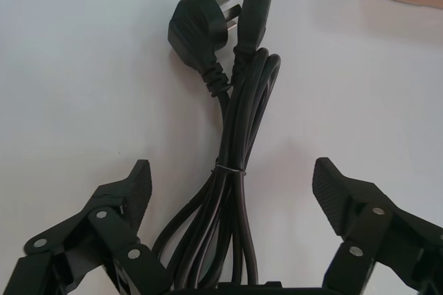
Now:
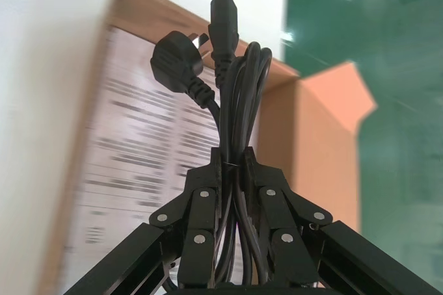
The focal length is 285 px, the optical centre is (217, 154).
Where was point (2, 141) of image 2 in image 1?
out of view
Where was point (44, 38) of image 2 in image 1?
out of view
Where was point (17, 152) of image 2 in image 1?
out of view
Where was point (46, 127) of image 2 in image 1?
out of view
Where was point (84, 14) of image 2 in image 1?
out of view
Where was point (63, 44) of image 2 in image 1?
out of view
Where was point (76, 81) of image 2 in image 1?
out of view
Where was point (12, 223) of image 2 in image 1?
out of view
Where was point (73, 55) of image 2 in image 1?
out of view
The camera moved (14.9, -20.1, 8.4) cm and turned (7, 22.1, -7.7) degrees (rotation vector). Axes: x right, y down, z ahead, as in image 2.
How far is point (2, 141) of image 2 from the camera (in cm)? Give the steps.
Same point in image 1: out of view, so can't triangulate
Depth ≈ 18.0 cm
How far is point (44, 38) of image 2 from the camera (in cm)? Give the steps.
Same point in image 1: out of view, so can't triangulate
Depth ≈ 20.2 cm
